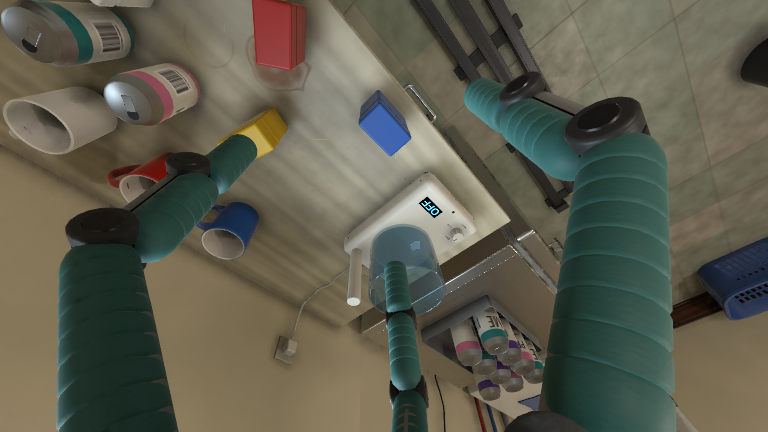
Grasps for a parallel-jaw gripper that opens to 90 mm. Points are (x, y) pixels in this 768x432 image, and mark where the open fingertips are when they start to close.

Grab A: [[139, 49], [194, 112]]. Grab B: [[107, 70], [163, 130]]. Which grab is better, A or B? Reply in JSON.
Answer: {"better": "B", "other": "slips"}

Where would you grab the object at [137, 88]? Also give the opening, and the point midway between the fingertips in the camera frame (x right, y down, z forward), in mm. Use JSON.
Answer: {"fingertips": [[121, 62], [169, 127]], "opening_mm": 87, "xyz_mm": [-323, -162, 384]}

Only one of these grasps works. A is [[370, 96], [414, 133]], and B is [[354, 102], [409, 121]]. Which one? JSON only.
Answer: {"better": "A", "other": "slips"}

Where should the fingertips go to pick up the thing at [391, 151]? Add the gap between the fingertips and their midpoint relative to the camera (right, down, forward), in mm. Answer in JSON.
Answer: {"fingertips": [[364, 143], [404, 102]], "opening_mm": 89, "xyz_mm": [0, -145, 441]}

